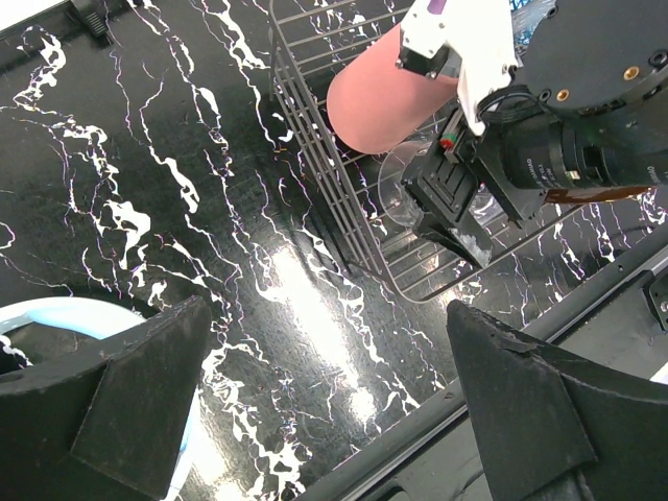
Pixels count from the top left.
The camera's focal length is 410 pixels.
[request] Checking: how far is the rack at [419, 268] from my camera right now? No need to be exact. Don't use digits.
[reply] forty-three centimetres
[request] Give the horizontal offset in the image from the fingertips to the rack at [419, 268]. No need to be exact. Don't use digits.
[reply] right by nine centimetres
